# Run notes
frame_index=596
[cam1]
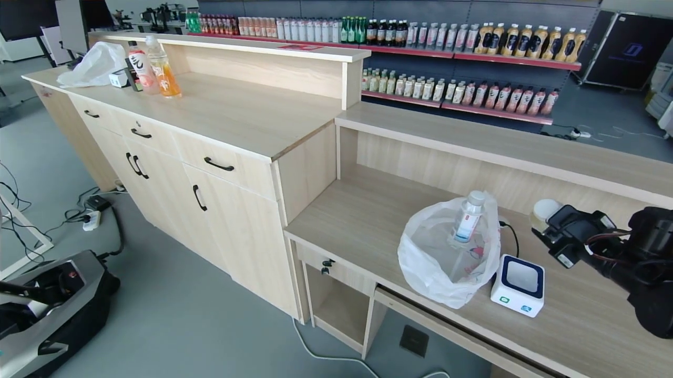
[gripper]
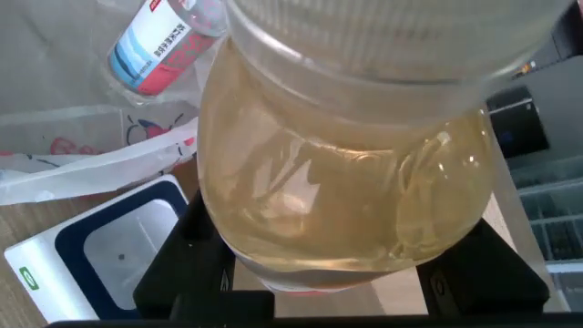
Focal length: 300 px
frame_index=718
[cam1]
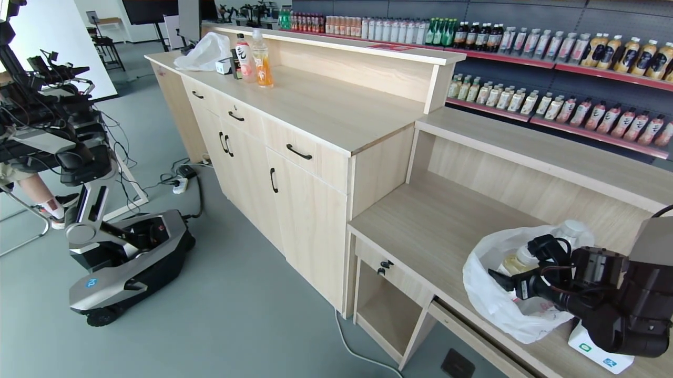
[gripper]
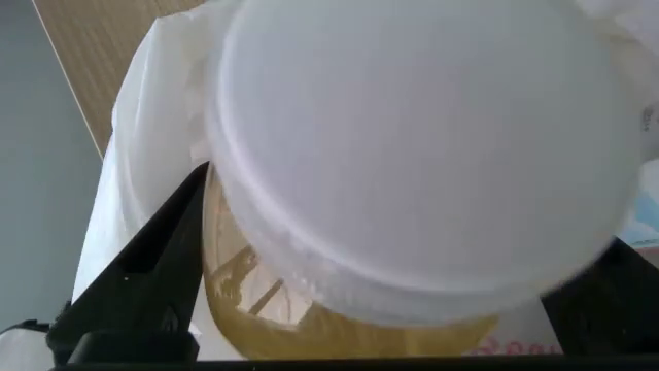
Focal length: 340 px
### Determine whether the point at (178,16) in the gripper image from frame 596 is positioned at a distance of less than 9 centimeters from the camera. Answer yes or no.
no

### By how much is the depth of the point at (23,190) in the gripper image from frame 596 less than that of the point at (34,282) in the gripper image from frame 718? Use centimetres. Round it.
41 centimeters

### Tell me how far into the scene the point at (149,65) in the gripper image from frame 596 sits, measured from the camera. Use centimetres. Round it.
24 centimeters

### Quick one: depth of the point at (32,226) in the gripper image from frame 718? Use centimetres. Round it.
63 centimeters

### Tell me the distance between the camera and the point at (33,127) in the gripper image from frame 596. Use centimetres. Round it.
25 centimeters

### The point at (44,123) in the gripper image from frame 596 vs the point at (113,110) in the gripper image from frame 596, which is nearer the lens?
the point at (44,123) in the gripper image from frame 596

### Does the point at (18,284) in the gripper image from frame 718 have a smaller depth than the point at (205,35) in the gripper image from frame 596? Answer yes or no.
no

